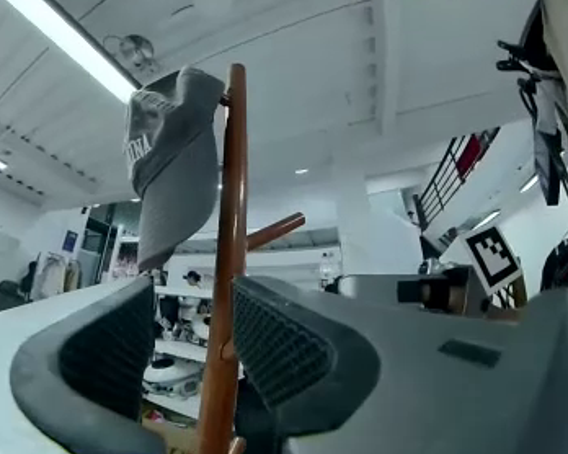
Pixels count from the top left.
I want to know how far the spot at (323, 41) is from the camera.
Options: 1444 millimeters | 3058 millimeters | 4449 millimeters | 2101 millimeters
1444 millimeters
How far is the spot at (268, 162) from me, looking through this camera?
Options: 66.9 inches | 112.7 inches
112.7 inches
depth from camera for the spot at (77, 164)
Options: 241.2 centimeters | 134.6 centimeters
241.2 centimeters
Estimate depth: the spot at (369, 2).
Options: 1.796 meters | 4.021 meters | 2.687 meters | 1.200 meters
1.200 meters
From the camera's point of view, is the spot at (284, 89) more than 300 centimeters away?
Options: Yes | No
No
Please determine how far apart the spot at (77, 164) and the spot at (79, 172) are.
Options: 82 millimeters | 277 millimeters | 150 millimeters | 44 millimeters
277 millimeters
